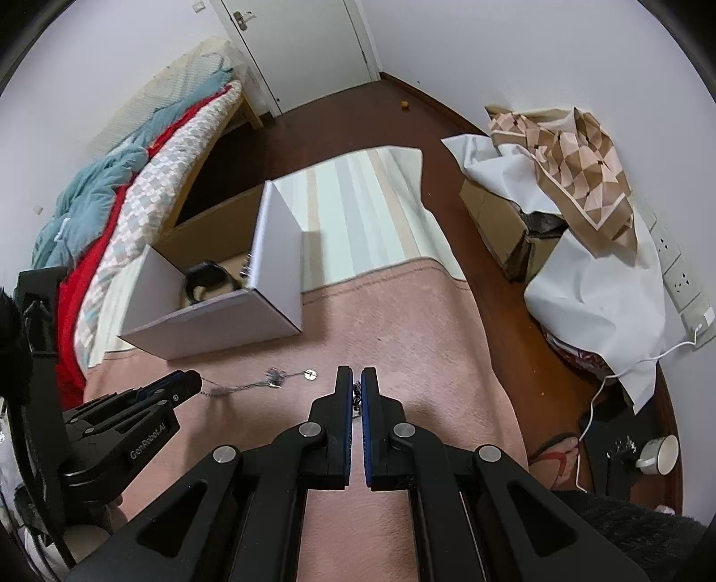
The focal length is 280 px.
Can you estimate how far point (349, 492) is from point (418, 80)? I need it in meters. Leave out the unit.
1.780
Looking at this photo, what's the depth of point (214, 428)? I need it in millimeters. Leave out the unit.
199
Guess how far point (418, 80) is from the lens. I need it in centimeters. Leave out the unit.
117.4
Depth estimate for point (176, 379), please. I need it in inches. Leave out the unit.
6.6
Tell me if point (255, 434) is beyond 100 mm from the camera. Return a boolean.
True
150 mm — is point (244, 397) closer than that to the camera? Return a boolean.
False
